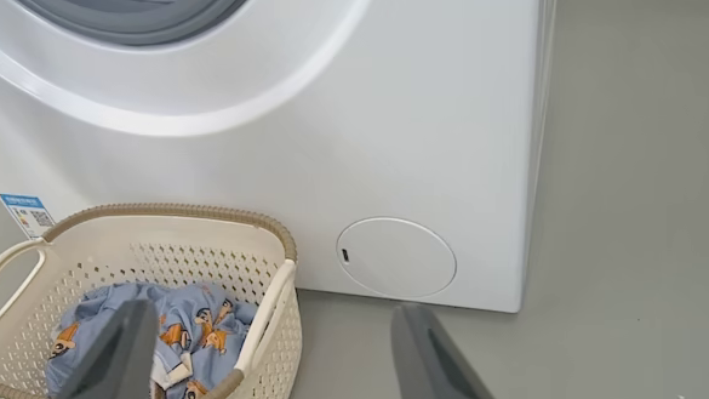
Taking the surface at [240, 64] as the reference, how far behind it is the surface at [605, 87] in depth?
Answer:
35.7 cm
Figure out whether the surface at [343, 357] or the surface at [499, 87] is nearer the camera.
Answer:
the surface at [499, 87]
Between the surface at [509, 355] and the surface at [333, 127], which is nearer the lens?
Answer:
the surface at [333, 127]
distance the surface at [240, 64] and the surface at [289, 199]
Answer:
12.6 cm
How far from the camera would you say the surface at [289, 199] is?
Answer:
53.1 cm
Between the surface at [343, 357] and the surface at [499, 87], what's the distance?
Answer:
28.6 cm
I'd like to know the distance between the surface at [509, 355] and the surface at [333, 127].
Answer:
25.4 cm
